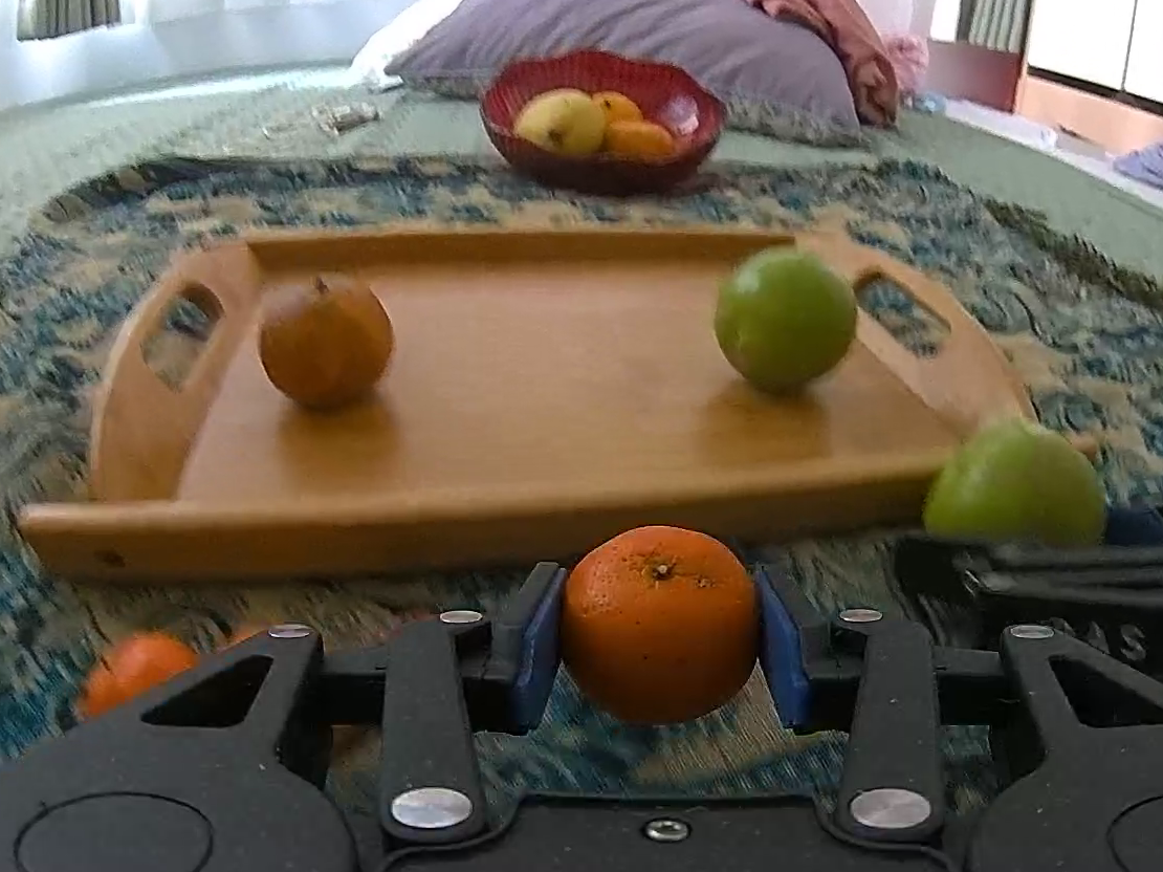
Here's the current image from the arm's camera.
> If a function returns true when its first argument is nearer the camera, does `check(the green apple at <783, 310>, the larger orange at <660, 609>)` return true?
no
> If someone blew on the green apple from the side facing the middle of the photo, which way would it drift in the image, left or right?
right
